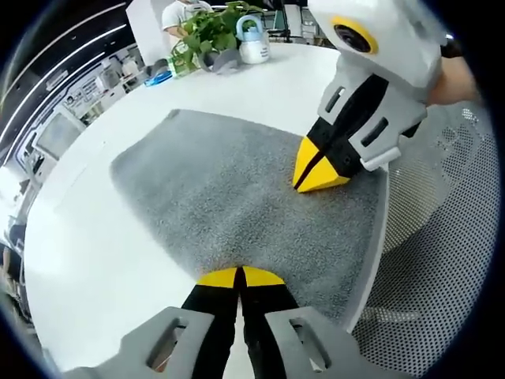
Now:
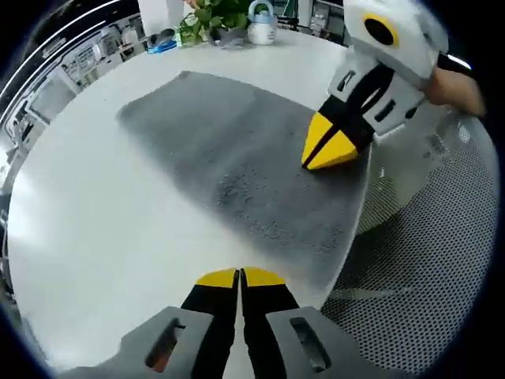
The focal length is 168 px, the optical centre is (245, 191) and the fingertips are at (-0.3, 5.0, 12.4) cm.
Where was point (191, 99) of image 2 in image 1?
[181, 145]
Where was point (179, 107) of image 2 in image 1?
[169, 157]
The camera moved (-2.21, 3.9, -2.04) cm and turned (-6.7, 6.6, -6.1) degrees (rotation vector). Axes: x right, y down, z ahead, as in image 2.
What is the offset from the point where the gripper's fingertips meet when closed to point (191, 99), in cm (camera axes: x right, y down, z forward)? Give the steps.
Match in image 1: (181, 145)
Lens distortion: too large to triangulate
Depth by eye ≈ 22.5 cm
Right of the camera ≈ -8.6 cm
Down from the camera ≈ -14.4 cm
From the fingertips = (right, down, depth) - fingertips = (-8.6, -14.4, 22.5) - (-0.3, 5.0, 12.4) = (-8.3, -19.4, 10.1) cm
Would the fingertips close on that exact spot? no
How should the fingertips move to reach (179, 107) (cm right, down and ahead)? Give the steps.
Match in image 1: (169, 157)
Lens distortion: too large to triangulate
Depth by eye ≈ 21.4 cm
Right of the camera ≈ -9.9 cm
Down from the camera ≈ -12.6 cm
From the fingertips = (right, down, depth) - fingertips = (-9.9, -12.6, 21.4) - (-0.3, 5.0, 12.4) = (-9.6, -17.6, 9.0) cm
Would the fingertips close on that exact spot? no
